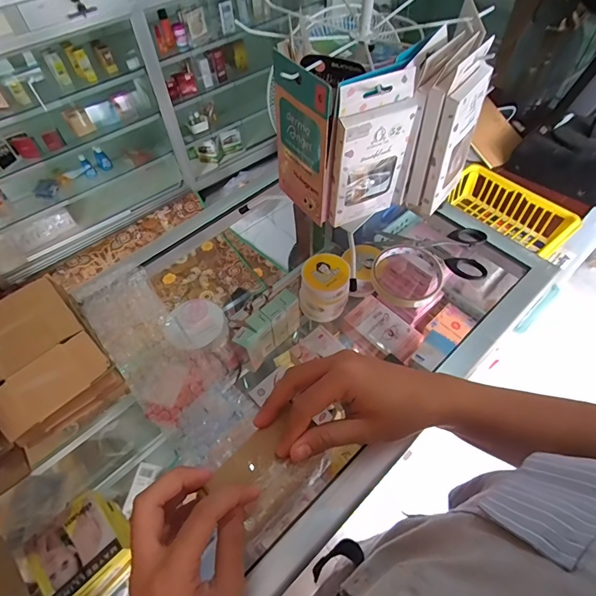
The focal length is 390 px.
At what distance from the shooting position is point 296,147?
14.43 inches

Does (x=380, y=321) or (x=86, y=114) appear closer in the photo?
(x=380, y=321)

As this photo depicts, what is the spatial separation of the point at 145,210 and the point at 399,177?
1.697 m

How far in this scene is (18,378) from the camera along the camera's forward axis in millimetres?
345

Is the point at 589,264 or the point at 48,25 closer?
the point at 48,25

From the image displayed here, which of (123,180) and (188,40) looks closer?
(188,40)

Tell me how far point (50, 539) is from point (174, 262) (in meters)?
1.468

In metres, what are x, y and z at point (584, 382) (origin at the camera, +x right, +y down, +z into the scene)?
(1.311, 0.387, 1.779)

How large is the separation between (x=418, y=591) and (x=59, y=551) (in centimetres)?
42.0

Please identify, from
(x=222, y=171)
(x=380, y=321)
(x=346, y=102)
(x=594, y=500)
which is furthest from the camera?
(x=222, y=171)

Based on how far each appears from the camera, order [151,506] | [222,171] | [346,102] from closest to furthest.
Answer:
1. [151,506]
2. [346,102]
3. [222,171]

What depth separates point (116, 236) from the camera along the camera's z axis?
5.748ft

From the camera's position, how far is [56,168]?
1586 millimetres

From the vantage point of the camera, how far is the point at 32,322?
381 millimetres

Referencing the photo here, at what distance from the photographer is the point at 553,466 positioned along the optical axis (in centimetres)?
25.4

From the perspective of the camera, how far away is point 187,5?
151.7 cm

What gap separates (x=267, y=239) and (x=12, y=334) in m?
1.563

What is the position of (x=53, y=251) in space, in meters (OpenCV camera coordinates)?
(-1.068, -0.204, 1.697)

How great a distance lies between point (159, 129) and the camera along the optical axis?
1.908 meters

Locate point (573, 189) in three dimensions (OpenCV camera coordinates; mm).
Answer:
(635, -250, 896)

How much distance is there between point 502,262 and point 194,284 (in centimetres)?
143.5

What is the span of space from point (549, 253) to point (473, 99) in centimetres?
59.6

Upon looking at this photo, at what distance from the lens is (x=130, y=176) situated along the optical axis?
2.025m
